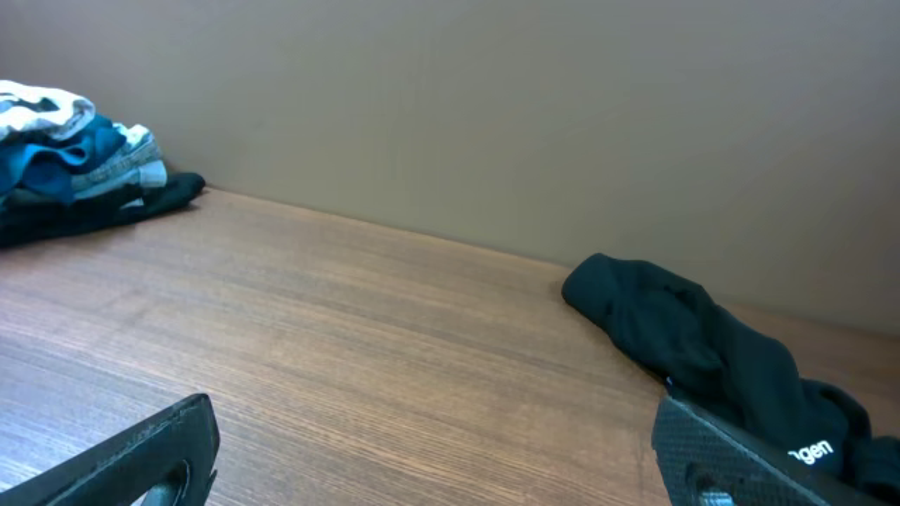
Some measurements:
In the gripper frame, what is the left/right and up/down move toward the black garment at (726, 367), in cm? Right by 23 centimeters / down by 17 centimeters
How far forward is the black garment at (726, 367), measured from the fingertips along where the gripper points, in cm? 23 centimeters
